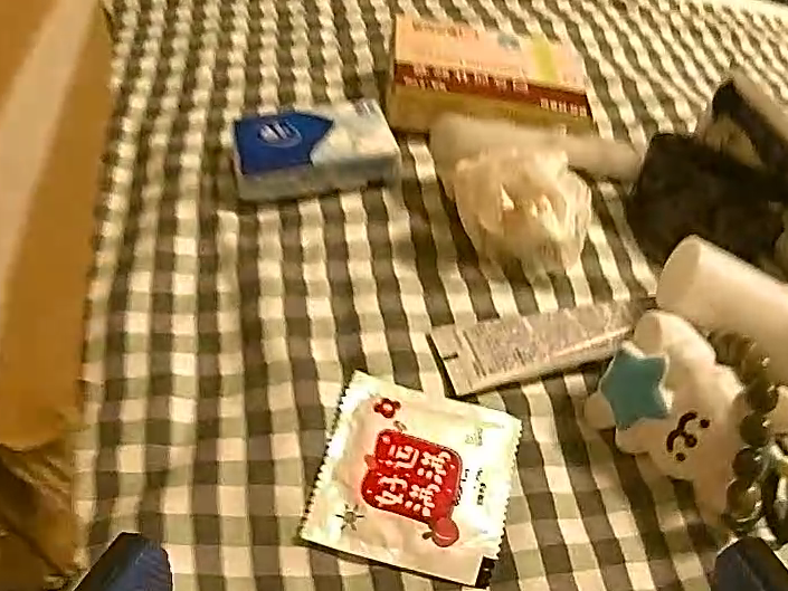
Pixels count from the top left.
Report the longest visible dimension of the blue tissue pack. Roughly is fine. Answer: 3 inches
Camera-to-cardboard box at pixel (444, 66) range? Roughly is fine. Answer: 13 inches
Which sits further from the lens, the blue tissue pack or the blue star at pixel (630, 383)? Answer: The blue tissue pack
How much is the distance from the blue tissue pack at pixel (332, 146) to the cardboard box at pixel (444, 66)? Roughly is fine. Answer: 3 inches
